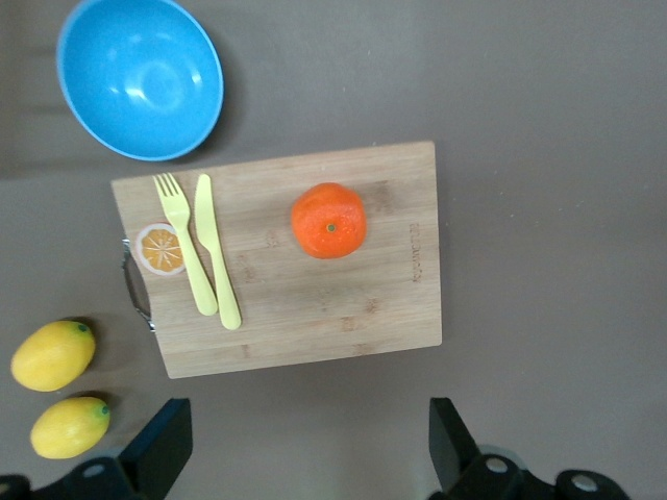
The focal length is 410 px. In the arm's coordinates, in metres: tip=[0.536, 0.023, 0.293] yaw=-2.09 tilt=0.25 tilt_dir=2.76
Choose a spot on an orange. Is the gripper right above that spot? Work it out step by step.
Orange: at (327, 214)
Spot straight below the gripper: (316, 242)
Gap right in the picture ≈ 0.011 m
Gap up in the picture ≈ 0.026 m
Picture right, in the arm's axes = (cos(yaw), sin(yaw)) = (cos(-2.09), sin(-2.09)) = (-0.496, -0.868)
Picture up, in the arm's axes = (-sin(yaw), cos(yaw)) = (0.868, -0.496)
Move = gap right · picture right + gap up · picture up = 0.011 · (-0.496, -0.868) + 0.026 · (0.868, -0.496) = (0.017, -0.022) m
Target = tip + move = (0.536, 0.023) + (0.017, -0.022) = (0.553, 0.001) m
Length of the move = √(0.017² + (-0.022)²) = 0.028 m
Lined up (within 0.02 m)? 0.028 ≥ 0.02, so no
